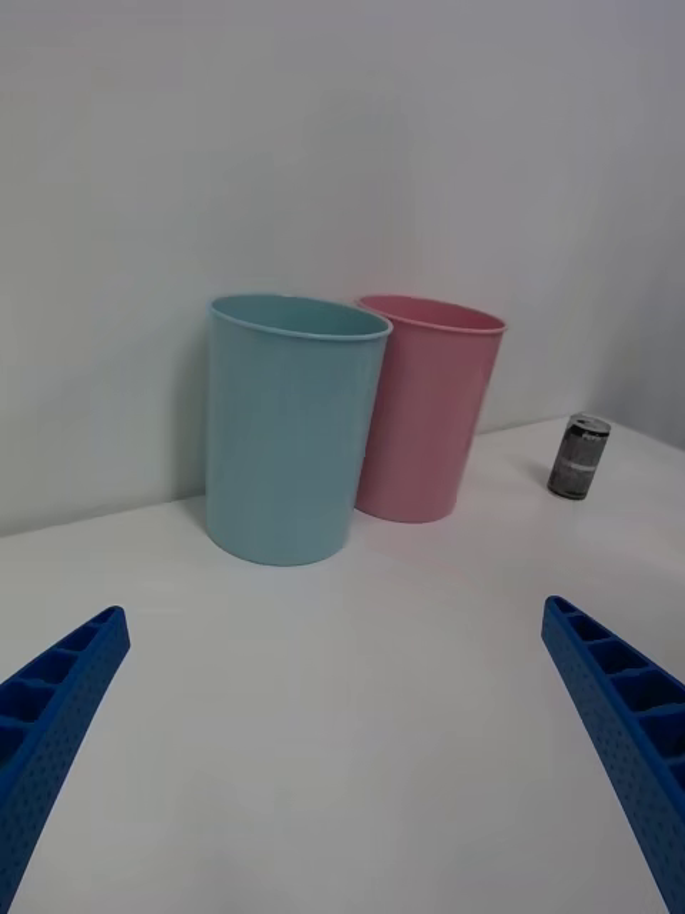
Operator: How wide does the can at (x=577, y=461) measure?
Robot: 48 mm
Operator: How wide does the light blue bin at (x=291, y=407) measure?
Robot: 137 mm
Operator: Check the length of the light blue bin at (x=291, y=407).
Robot: 263 mm
Operator: Tell me: the can at (x=577, y=461) or the pink bin at (x=435, y=373), which is nearer the camera?
Robot: the pink bin
Operator: how long is the thing, the can at (x=577, y=461)
Robot: 106 mm
